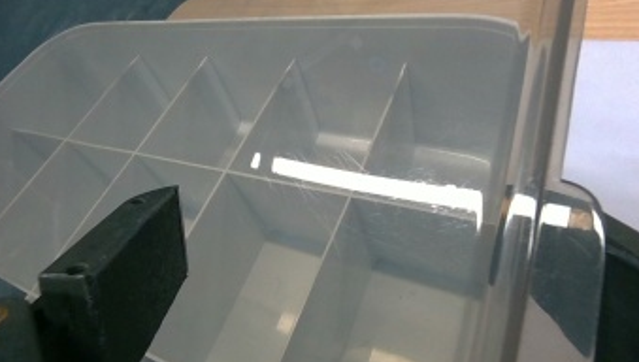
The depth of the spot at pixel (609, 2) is 27.8 cm.
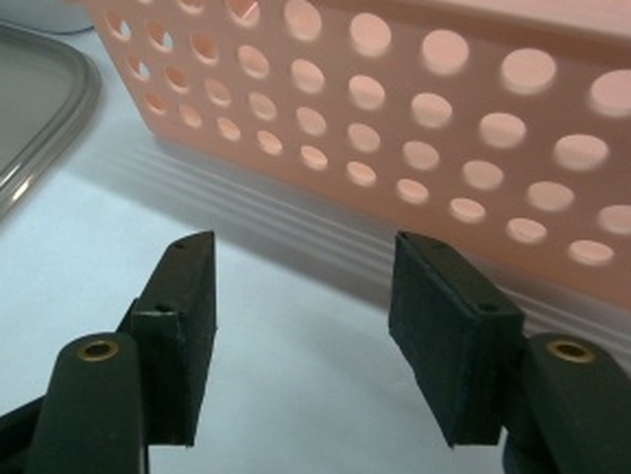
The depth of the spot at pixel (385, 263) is 14.9 cm.
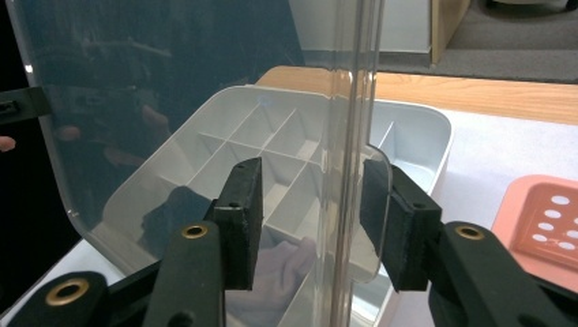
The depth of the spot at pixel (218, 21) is 12.8 cm.
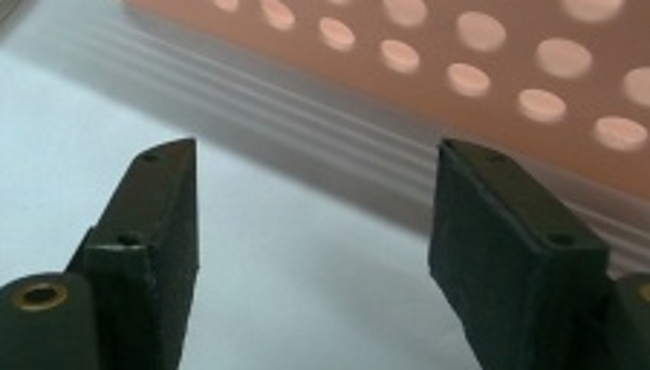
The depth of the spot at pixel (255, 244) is 14.1 cm.
